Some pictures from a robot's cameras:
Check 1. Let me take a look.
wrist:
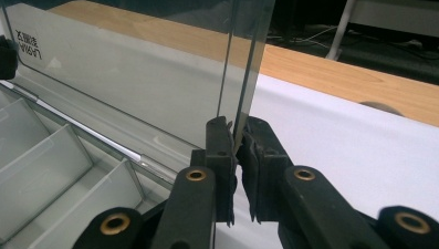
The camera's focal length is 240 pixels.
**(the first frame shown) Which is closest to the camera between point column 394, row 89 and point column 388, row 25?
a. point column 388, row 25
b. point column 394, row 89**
b. point column 394, row 89

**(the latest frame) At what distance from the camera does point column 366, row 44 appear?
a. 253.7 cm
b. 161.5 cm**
b. 161.5 cm

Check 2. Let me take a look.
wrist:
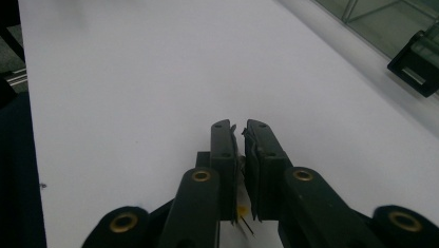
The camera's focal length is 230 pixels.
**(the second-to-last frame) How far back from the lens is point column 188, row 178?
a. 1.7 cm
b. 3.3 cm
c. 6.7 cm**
c. 6.7 cm

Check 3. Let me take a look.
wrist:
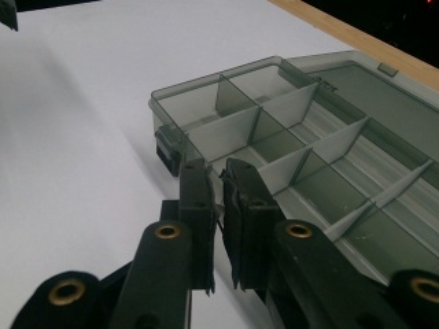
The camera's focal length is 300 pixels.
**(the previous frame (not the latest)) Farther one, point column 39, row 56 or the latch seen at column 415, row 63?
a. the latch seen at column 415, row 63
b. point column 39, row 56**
b. point column 39, row 56

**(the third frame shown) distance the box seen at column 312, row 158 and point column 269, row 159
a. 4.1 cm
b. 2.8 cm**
a. 4.1 cm

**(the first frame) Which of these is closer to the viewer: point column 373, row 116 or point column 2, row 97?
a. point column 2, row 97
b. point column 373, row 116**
a. point column 2, row 97

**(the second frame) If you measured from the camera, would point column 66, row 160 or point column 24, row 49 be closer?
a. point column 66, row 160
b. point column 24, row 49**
a. point column 66, row 160

